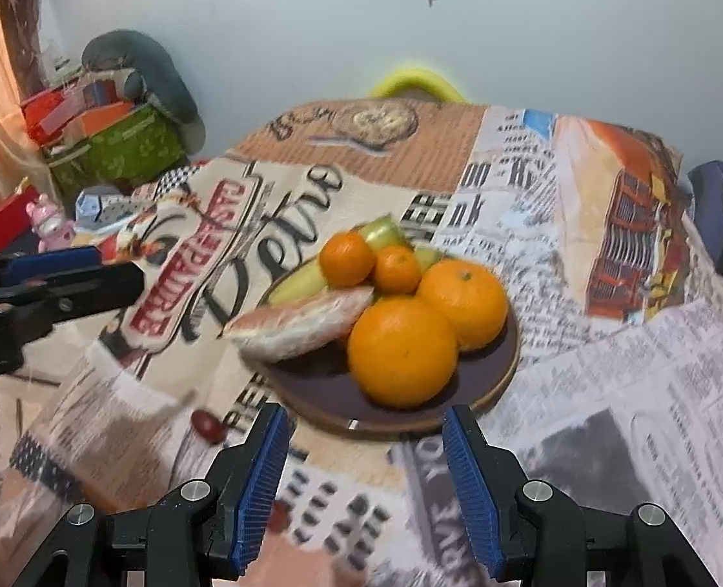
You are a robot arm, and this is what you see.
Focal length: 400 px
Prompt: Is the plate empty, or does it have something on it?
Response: The plate has several pieces of fruit on it.

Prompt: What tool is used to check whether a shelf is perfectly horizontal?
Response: A spirit level

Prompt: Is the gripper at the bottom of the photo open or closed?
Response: The gripper is open, with a gap between its two fingers.

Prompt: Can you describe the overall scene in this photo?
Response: A dark round plate of fruit, including oranges and a peeled wedge, sits on a cloth printed with newspaper-style text and pictures. Two small dark red fruits lie on the cloth near a gripper with blue-lined fingers. A pale wall, a yellow curved object and a pile of colorful items are in the background.

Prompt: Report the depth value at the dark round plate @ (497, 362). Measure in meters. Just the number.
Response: 0.256

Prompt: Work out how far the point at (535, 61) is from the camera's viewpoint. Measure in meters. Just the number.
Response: 1.011

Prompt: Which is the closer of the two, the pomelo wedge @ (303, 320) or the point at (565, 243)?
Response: pomelo wedge @ (303, 320)

